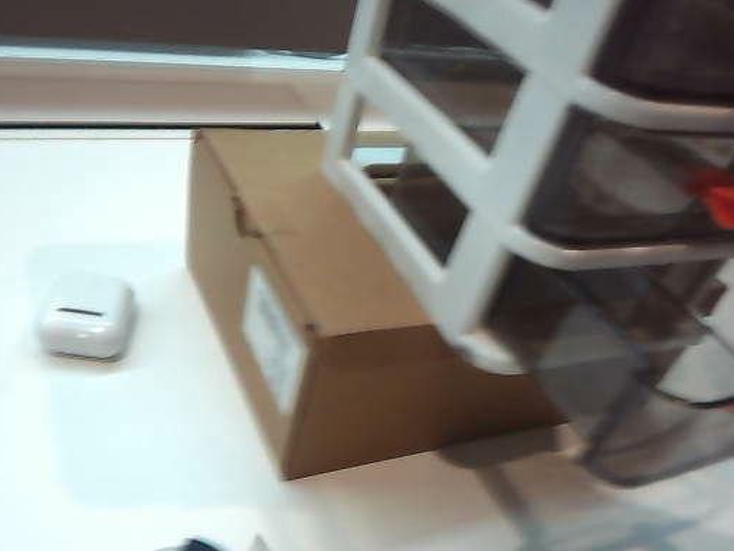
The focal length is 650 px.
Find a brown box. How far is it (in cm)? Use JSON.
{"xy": [351, 379], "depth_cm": 26.7}
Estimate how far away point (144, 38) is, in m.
0.61
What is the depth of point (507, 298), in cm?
23.3
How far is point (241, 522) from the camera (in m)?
0.28
